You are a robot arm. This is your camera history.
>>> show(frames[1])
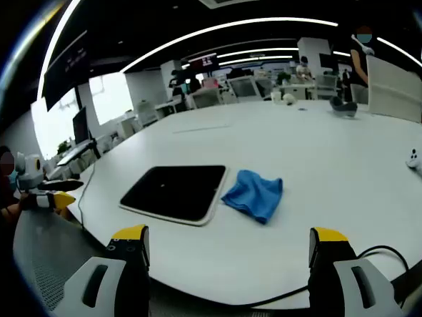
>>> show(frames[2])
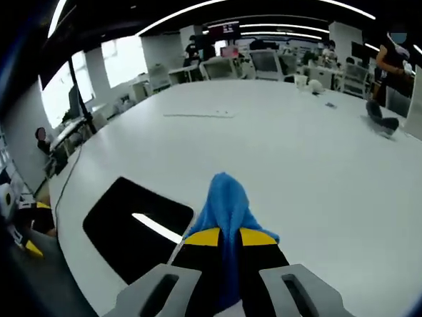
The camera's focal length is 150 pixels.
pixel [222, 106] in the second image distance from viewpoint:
53 cm
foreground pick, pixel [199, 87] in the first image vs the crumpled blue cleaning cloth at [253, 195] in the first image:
the crumpled blue cleaning cloth at [253, 195] in the first image
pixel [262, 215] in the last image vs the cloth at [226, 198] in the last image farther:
pixel [262, 215] in the last image
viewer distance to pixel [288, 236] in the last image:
16 cm
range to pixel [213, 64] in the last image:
171 cm
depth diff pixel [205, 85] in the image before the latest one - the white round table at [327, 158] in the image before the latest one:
242 cm
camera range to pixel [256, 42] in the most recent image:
133 cm
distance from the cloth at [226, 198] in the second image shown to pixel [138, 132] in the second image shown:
48 cm
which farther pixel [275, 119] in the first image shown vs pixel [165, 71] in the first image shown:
pixel [165, 71] in the first image shown
